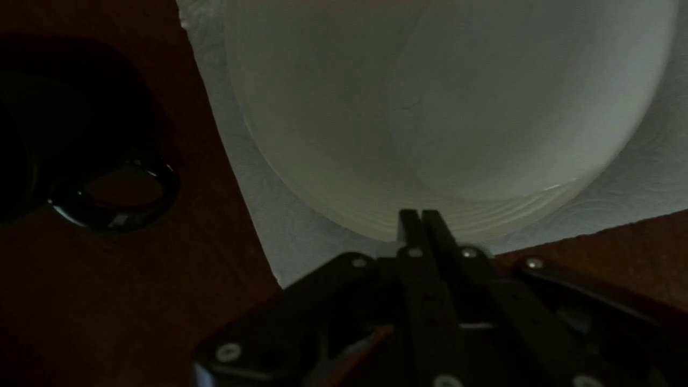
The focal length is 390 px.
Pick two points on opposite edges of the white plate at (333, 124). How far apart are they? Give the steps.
Real size ≈ 21.1 cm
Edges: (244, 120), (640, 120)
Apparent size = 640 - 244 = 396 px
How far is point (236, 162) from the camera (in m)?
0.25
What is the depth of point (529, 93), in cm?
22.3
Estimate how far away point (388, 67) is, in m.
0.23
